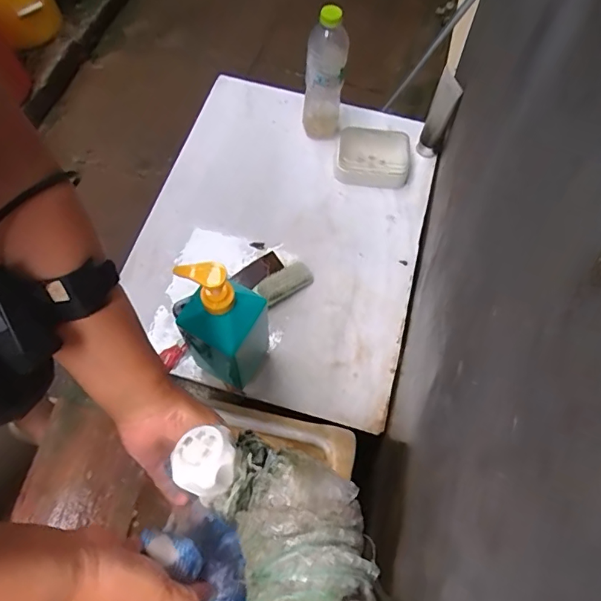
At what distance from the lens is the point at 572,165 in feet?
0.741

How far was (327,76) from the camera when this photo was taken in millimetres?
769

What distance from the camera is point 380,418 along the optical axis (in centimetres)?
68.1

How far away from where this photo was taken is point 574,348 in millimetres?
176

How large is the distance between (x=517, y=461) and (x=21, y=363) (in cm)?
30.9

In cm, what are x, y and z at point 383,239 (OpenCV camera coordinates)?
(13.9, -10.4, 81.4)

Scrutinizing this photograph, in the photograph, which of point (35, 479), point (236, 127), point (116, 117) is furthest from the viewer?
point (116, 117)

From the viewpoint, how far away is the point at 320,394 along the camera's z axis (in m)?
0.695

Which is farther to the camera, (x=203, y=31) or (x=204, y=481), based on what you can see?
(x=203, y=31)

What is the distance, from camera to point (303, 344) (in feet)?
2.389

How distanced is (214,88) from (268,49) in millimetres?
946

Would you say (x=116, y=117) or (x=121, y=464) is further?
(x=116, y=117)

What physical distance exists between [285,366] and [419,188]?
403mm

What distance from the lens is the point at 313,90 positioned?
31.48 inches

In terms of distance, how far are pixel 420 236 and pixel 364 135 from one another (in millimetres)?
207

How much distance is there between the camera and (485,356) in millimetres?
286

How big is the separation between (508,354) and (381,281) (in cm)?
53.0

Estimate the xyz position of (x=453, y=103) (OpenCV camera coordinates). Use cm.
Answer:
(24.7, -32.0, 78.0)

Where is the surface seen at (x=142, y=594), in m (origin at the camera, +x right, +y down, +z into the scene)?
(-0.114, 0.212, 0.350)

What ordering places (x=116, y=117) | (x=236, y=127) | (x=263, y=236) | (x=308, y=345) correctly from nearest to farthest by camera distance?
(x=308, y=345), (x=263, y=236), (x=236, y=127), (x=116, y=117)

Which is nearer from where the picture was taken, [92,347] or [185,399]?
[92,347]

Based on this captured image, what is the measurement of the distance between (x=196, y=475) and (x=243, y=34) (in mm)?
1894

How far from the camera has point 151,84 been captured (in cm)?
145.6
